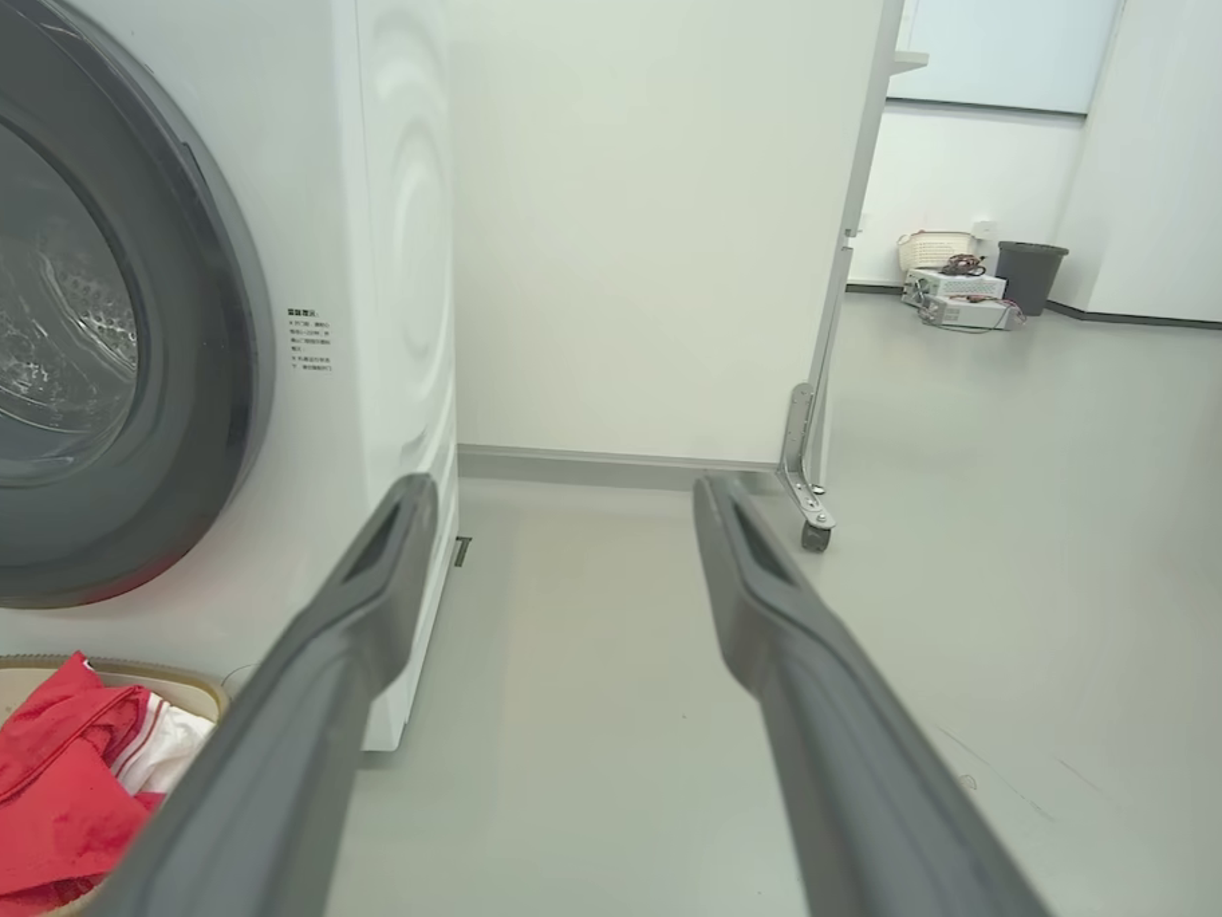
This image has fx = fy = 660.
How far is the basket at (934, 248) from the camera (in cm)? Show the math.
Actual span ≈ 34.6 cm
Endpoints: (898, 253), (974, 244)
Span in pixels = √((974 − 898)² + (253 − 244)²) = 77 px
Depth = focal length × actual span / span in pixels = 660 × 34.6 / 77 = 296.6 cm
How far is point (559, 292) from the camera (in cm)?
108.8
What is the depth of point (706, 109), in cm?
96.0
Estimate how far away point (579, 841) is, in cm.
59.2
